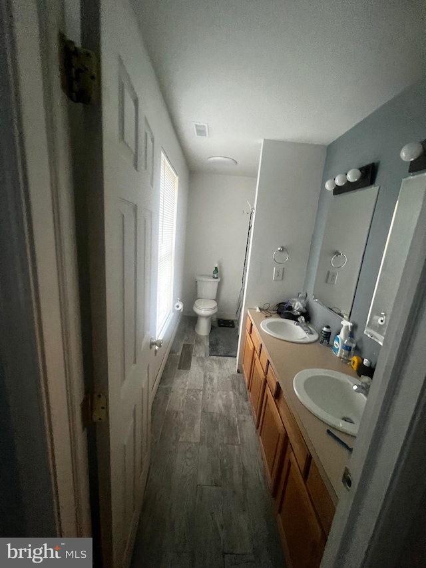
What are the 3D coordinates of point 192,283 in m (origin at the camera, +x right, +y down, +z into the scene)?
(-0.36, -0.01, 3.72)

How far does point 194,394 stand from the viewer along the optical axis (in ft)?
6.93

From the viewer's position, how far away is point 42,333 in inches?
16.4

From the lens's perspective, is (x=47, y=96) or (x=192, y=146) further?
(x=192, y=146)

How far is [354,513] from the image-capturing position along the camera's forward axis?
0.51m

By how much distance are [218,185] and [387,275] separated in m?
2.78

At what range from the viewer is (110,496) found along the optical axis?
2.25 ft

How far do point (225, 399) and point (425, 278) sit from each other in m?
2.04

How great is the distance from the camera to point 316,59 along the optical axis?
1016 mm

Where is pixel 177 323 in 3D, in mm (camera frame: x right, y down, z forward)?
(-545, 611, 3295)

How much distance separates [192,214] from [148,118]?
8.13ft

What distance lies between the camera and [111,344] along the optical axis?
61 cm

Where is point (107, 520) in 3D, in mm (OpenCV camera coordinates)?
(-347, 776, 708)

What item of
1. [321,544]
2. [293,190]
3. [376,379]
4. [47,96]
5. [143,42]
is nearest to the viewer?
[47,96]

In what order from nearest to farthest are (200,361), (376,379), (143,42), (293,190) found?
(376,379) < (143,42) < (293,190) < (200,361)

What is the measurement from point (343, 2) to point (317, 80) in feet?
1.31

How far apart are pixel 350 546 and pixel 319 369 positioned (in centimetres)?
81

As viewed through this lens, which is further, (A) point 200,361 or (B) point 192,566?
(A) point 200,361

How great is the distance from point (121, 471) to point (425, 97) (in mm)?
2143

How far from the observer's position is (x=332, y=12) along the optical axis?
2.63 ft

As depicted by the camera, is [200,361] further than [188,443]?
Yes

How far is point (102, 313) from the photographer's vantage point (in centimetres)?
56

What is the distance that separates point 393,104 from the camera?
4.03 ft
